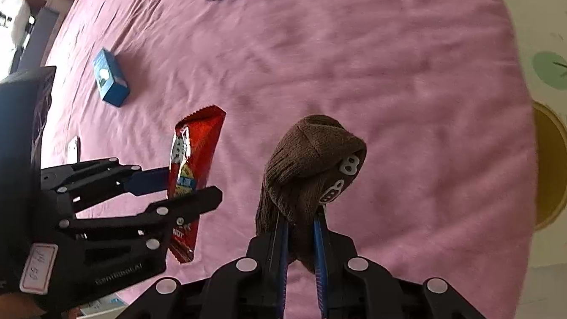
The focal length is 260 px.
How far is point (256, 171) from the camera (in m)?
0.284
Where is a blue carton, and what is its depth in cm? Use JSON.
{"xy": [110, 82], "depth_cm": 38.2}
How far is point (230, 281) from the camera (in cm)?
6.7
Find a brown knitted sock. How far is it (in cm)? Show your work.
Pixel: (317, 158)
Opposite edges: (265, 169), (332, 199)
Span in pixels = sqrt((332 - 265)^2 + (199 - 169)^2) = 73 px
True span ≈ 3.5 cm
Distance from the camera = focal length * true span / span in pixels = 260 * 3.5 / 73 = 12.5 cm
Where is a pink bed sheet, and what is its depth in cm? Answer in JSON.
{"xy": [380, 25], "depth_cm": 26.6}
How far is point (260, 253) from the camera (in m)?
0.086
